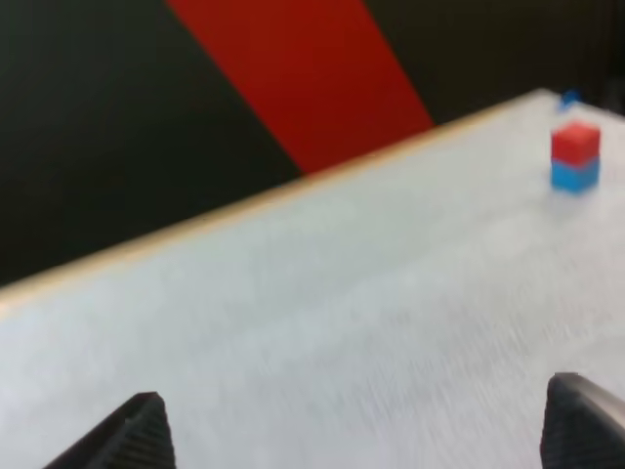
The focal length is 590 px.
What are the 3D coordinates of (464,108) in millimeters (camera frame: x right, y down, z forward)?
(303, -297, 1299)

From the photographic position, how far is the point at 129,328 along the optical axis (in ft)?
2.176

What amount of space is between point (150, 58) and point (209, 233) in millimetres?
366

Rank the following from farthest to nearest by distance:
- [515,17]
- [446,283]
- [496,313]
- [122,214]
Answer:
[515,17], [122,214], [446,283], [496,313]

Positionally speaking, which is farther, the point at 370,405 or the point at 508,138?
the point at 508,138

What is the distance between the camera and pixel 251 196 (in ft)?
3.934

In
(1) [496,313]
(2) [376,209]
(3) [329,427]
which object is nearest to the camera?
(3) [329,427]

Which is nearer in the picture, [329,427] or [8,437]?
[329,427]

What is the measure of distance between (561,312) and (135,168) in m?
0.782

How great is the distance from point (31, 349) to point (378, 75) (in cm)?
80.4

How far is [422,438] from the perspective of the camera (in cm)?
47.7

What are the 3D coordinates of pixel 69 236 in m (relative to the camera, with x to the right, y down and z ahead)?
(-0.462, -0.015, 1.085)

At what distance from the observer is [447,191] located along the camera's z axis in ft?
2.567

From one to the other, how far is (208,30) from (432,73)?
1.536 feet

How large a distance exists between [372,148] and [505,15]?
1.229 feet

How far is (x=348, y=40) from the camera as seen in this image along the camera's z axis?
1.112m

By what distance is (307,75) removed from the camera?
1.115 metres

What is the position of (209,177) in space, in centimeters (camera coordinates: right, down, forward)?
(-22.1, -13.0, 113.9)

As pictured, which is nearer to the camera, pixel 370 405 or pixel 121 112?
pixel 370 405

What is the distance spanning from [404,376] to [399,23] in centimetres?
81.0

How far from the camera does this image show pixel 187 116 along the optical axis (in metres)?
1.063

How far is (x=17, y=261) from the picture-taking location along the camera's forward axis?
107.0 centimetres

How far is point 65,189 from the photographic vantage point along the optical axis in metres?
1.039
